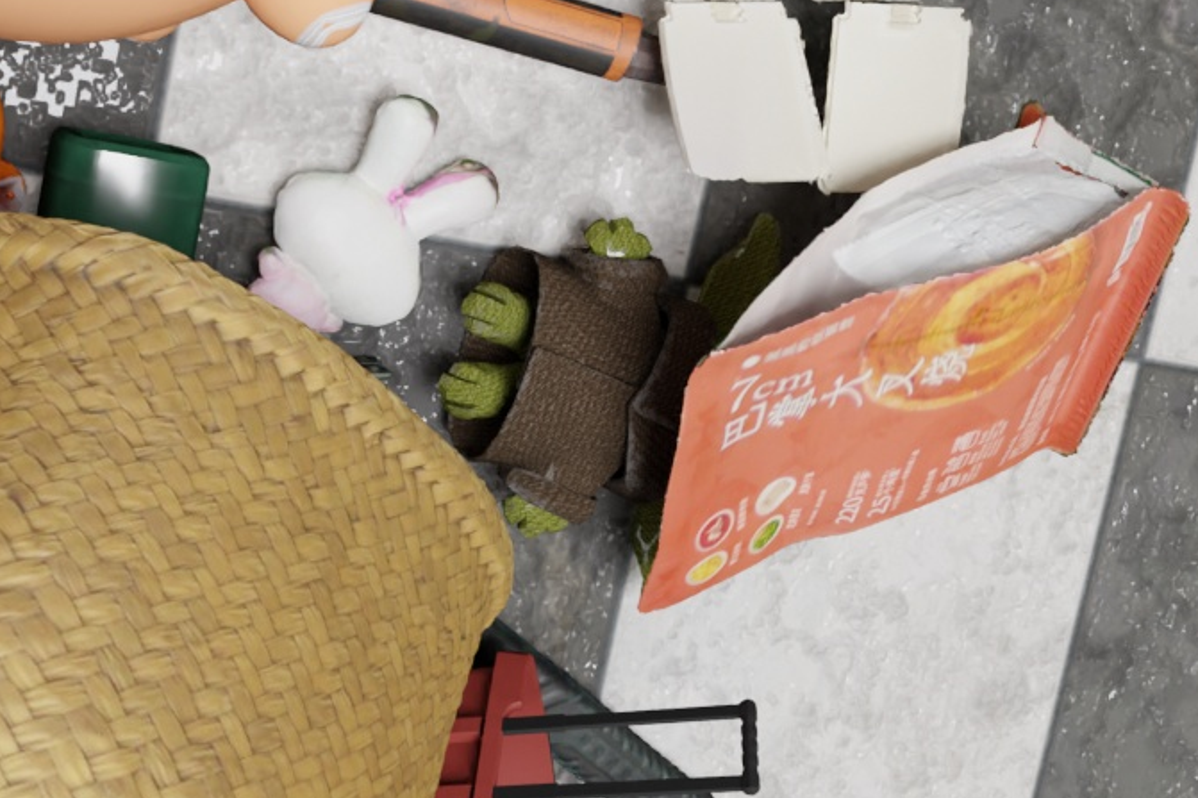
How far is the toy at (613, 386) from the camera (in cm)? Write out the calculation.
Edge pixels: (771, 216), (519, 532)
True span ~ 17.3 cm
Span in pixels = sqrt((771 - 519)**2 + (532 - 216)**2) = 404 px
Focal length ~ 1640 px
Distance = focal length * true span / span in pixels = 1640 * 17.3 / 404 = 70.2 cm
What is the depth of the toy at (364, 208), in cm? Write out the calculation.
Edge pixels: (436, 109), (274, 306)
True span ~ 10.6 cm
Span in pixels = sqrt((436 - 274)**2 + (306 - 109)**2) = 255 px
Distance = focal length * true span / span in pixels = 1640 * 10.6 / 255 = 68.2 cm
